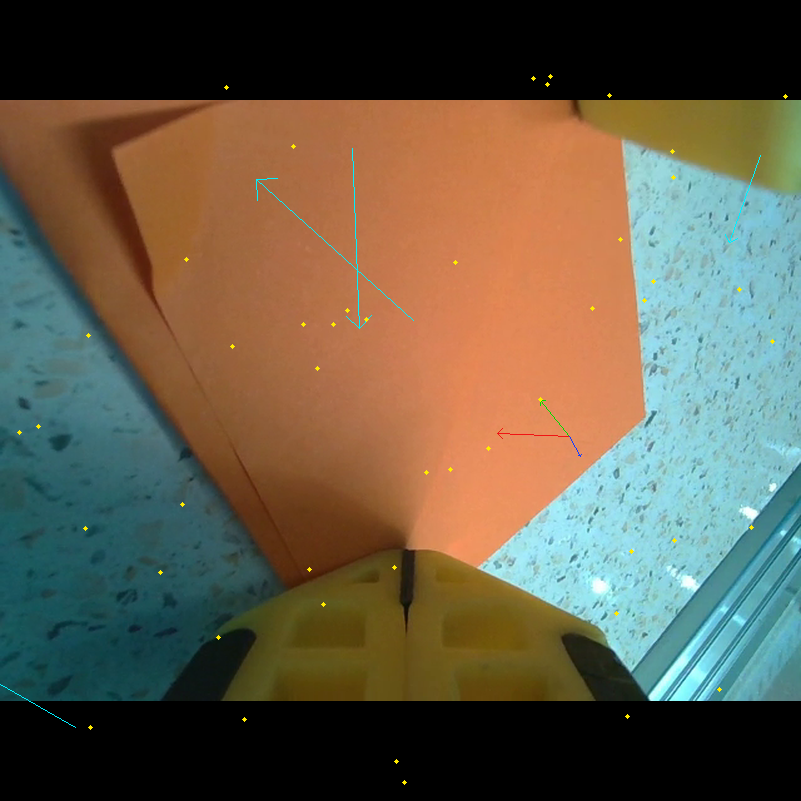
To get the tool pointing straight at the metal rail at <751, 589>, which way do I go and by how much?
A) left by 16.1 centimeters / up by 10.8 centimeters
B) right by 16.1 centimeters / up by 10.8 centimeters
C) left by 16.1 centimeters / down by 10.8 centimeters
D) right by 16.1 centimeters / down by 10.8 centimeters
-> D
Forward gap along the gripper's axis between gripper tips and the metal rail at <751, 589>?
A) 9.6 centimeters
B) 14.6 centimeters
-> A
